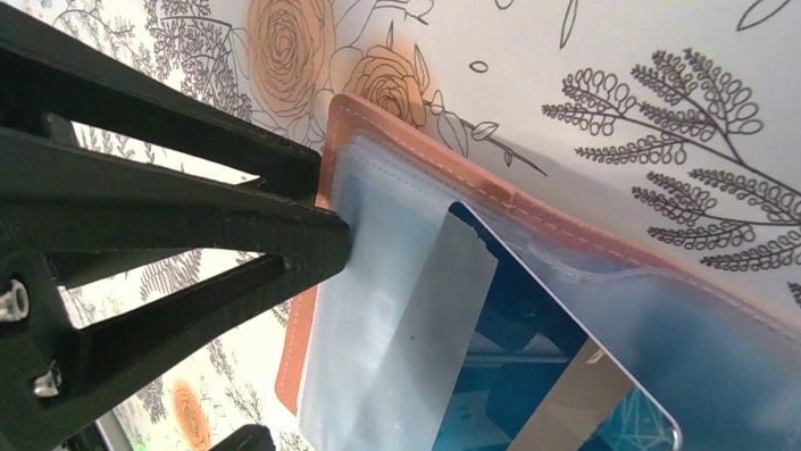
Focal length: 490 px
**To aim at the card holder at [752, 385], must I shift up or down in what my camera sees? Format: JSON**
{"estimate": "up"}

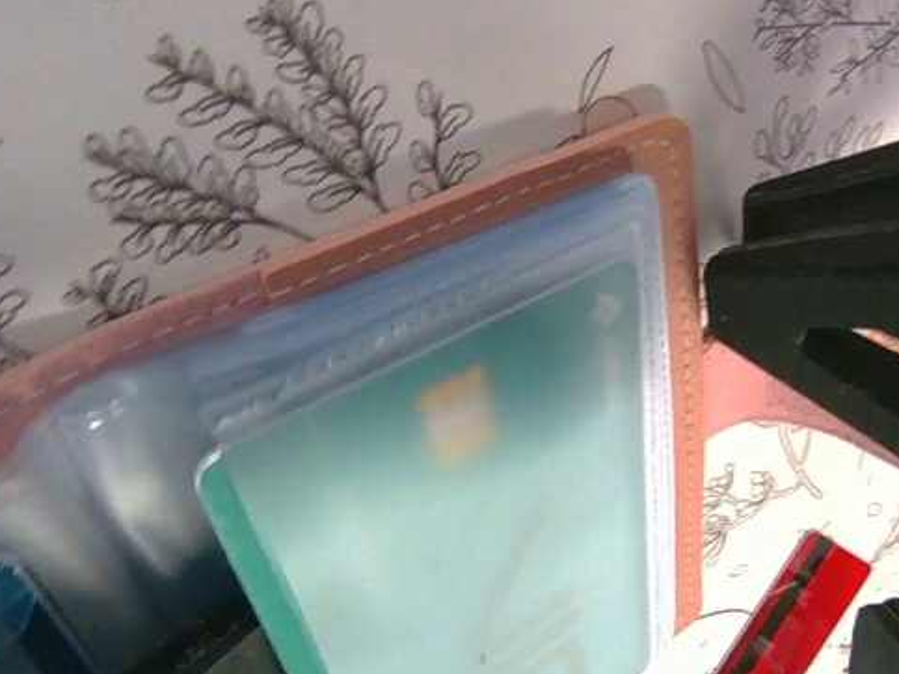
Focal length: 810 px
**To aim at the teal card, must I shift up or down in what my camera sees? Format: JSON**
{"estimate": "up"}

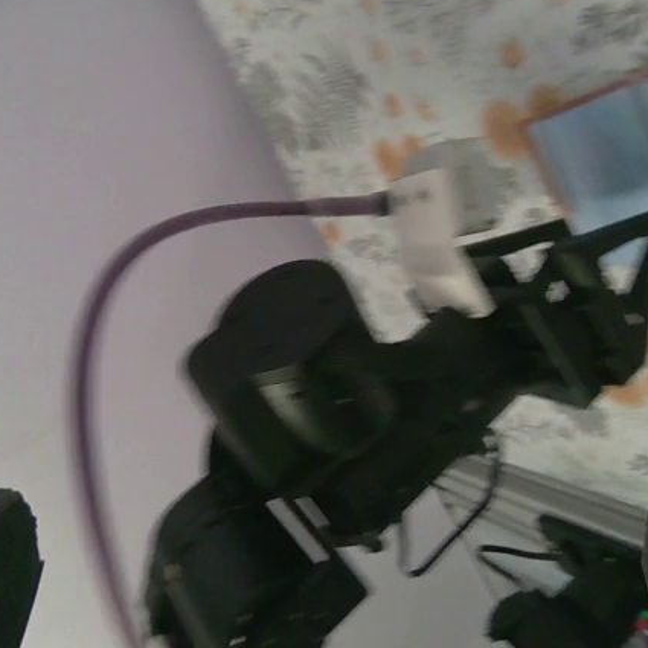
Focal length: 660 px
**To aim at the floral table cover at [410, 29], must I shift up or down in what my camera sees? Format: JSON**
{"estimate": "up"}

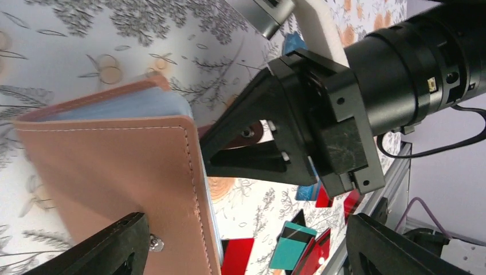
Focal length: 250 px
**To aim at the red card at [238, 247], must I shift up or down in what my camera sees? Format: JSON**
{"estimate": "down"}

